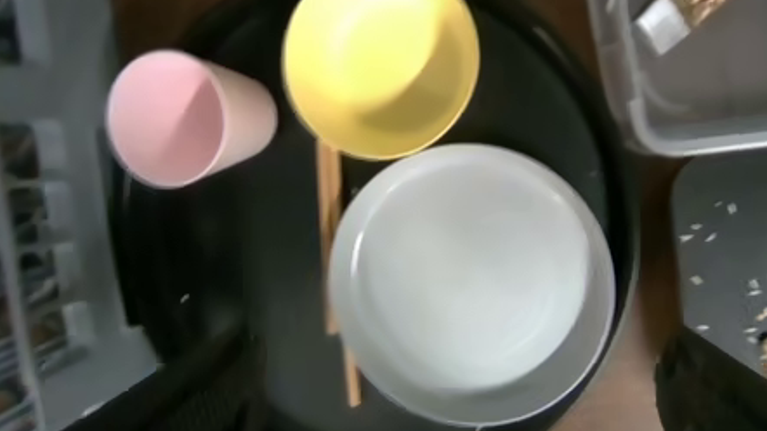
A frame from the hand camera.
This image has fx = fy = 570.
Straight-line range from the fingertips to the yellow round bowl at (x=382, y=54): 30.0 cm.
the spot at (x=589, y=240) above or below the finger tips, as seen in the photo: Above.
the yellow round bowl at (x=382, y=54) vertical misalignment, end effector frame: Down 2.9 cm.
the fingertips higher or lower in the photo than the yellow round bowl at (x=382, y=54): Lower.
